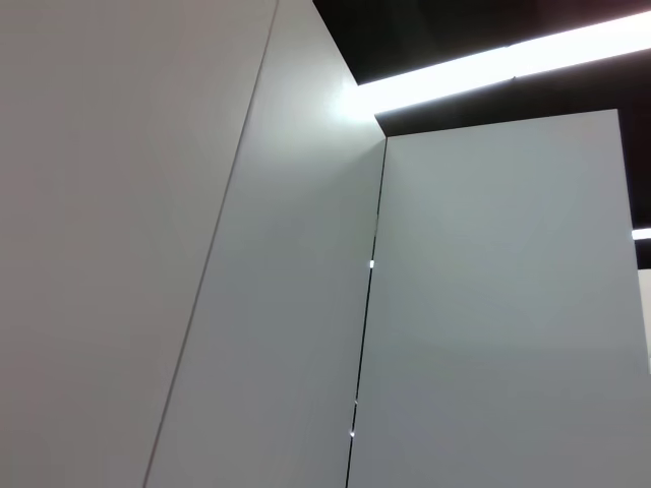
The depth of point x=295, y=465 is 31.2 inches.
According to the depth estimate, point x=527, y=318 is 37.4 inches from the camera.
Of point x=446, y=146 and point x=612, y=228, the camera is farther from point x=446, y=146.
